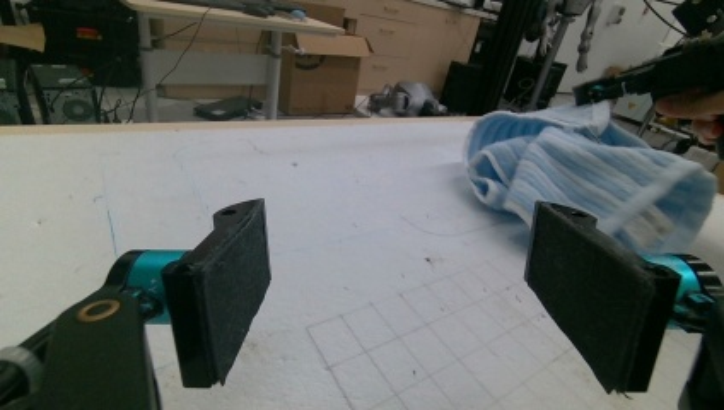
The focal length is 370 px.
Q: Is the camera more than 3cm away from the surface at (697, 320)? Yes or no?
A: yes
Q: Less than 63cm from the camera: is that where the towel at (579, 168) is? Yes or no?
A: yes
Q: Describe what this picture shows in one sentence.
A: A robot gripper's two black jaws are open over a white work surface with a pencilled grid, while a blue and white striped cloth is held up on the right in a cluttered lab.
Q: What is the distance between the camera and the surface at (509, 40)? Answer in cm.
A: 156.6
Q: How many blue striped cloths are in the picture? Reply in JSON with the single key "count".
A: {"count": 1}
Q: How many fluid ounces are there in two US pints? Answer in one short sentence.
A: Two US pints equal 32 US fluid ounces.
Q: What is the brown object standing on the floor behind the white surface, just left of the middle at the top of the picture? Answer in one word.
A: Box
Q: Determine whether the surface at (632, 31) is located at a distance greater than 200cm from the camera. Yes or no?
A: yes
